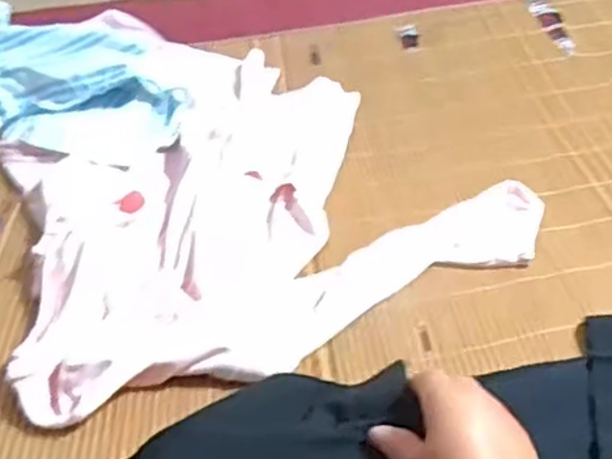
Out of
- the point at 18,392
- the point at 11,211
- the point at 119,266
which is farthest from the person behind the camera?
the point at 11,211

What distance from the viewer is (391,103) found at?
983 millimetres

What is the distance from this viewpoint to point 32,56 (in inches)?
42.18

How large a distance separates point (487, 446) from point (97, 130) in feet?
2.113

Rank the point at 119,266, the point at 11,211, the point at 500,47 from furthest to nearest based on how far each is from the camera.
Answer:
the point at 500,47
the point at 11,211
the point at 119,266

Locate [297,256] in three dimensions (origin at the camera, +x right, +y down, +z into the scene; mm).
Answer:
(-3, 25, 744)

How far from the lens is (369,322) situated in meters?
0.662

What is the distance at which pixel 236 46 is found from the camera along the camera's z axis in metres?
1.133

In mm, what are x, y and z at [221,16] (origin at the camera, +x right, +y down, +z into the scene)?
(-124, -341, 1238)

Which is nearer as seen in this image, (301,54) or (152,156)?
(152,156)

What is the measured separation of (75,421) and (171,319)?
10.5cm

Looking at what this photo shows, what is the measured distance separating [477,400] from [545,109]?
54.7 cm

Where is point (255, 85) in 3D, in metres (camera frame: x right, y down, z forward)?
(-0.059, -0.191, 1.024)

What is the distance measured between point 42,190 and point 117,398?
30.3 cm

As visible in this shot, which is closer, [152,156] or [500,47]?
[152,156]

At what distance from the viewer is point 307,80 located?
104.7 centimetres

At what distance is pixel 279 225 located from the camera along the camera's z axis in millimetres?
779

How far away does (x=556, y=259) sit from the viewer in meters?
0.694

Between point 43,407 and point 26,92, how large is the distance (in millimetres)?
499

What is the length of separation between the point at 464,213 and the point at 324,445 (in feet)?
0.971

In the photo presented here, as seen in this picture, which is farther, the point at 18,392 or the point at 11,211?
the point at 11,211

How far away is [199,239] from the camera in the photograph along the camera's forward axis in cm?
76.1

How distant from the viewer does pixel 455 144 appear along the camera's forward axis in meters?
0.897
